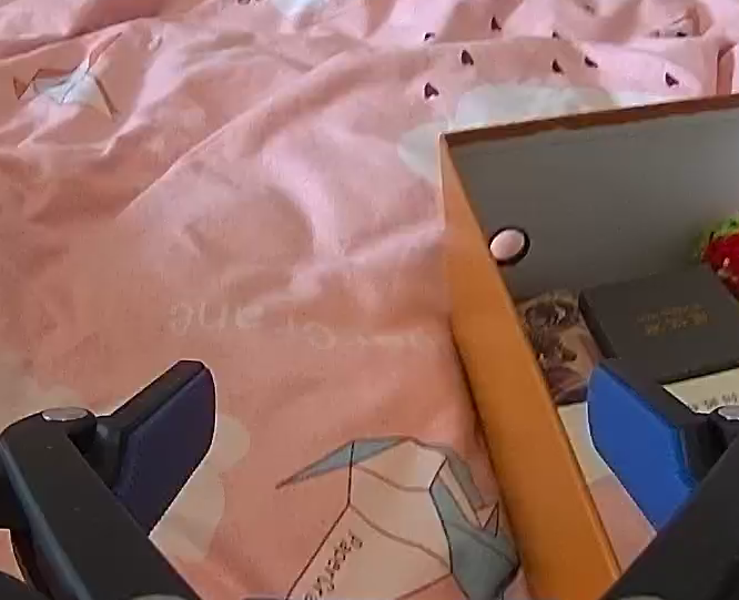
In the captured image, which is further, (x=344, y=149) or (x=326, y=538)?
(x=344, y=149)

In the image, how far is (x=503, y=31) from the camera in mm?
689

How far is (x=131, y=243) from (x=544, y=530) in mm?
279

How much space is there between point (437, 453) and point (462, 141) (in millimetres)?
140

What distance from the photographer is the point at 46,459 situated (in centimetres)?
8.9

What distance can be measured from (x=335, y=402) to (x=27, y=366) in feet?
0.479

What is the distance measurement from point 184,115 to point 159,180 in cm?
8.1

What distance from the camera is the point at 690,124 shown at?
1.265 feet

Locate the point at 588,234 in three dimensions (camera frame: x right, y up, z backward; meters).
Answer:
(0.112, 0.032, -0.417)

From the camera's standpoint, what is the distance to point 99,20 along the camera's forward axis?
0.688 metres

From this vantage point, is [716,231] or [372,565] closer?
[372,565]

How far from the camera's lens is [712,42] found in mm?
605

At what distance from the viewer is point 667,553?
0.233 feet

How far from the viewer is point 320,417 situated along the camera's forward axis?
35.8 cm

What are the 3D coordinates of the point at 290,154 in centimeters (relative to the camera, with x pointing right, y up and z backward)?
(-4.9, 8.9, -50.6)

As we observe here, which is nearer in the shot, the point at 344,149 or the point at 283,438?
the point at 283,438

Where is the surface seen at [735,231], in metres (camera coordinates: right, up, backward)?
(0.192, 0.032, -0.408)

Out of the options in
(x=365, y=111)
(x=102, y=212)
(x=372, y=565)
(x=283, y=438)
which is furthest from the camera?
(x=365, y=111)

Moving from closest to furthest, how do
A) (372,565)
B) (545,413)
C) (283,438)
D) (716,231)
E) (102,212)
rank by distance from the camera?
(545,413), (372,565), (283,438), (716,231), (102,212)

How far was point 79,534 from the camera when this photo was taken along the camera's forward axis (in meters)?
0.076

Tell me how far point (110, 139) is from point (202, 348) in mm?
209

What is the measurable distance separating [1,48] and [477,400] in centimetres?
49.9

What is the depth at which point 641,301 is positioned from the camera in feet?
1.275
